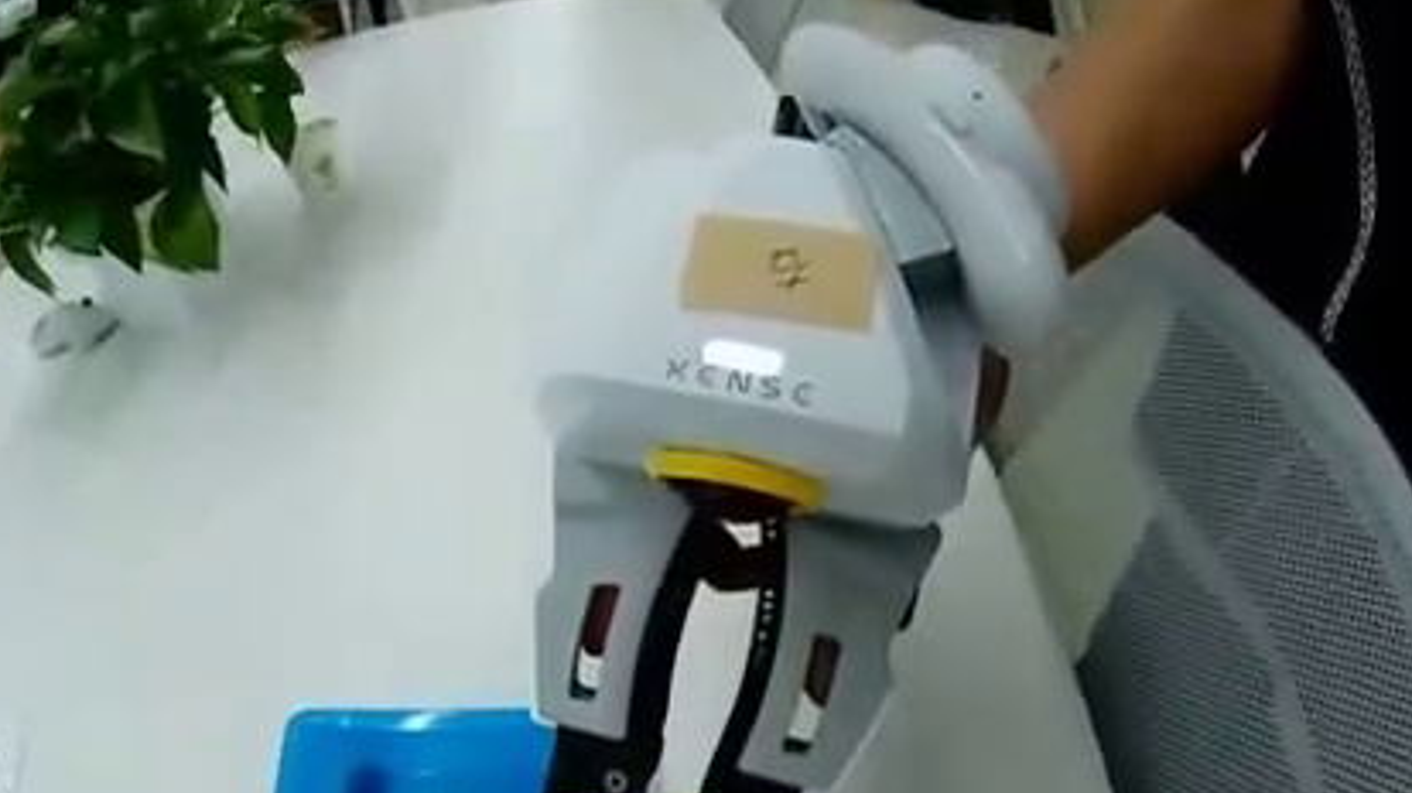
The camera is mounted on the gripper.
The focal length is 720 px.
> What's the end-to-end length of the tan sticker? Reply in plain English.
0.024 m end to end.
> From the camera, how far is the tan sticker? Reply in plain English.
I'd estimate 0.087 m.
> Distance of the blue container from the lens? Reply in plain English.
0.279 m.
